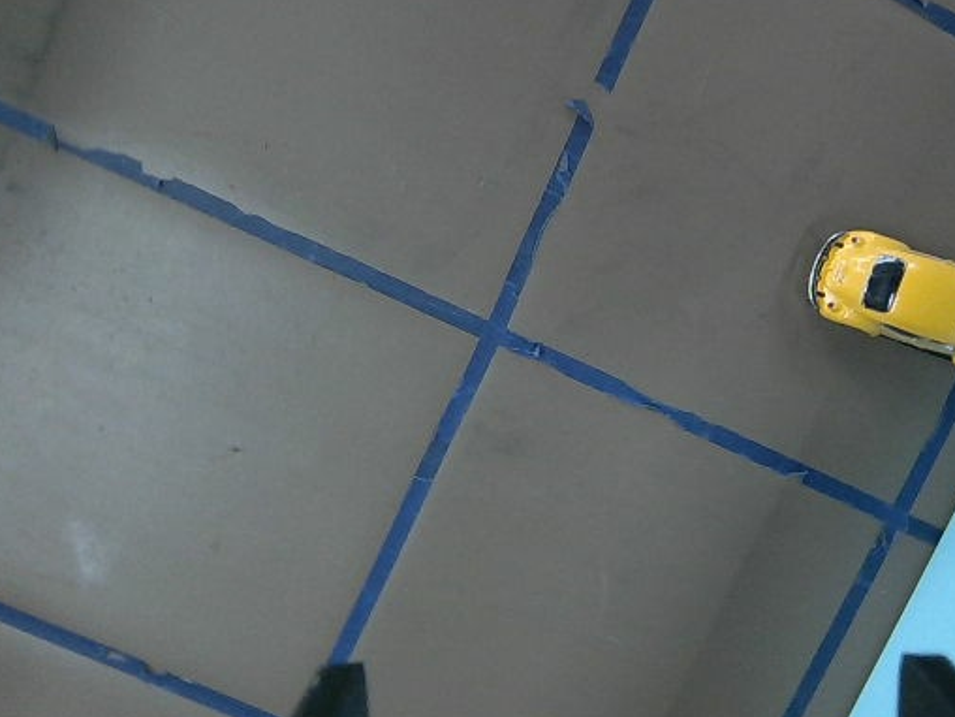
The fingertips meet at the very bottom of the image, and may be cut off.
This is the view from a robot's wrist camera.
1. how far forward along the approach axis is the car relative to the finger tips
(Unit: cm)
26.4 centimeters
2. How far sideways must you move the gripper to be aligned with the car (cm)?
14.1 centimeters to the right
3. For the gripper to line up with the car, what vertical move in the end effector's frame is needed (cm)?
7.1 centimeters up
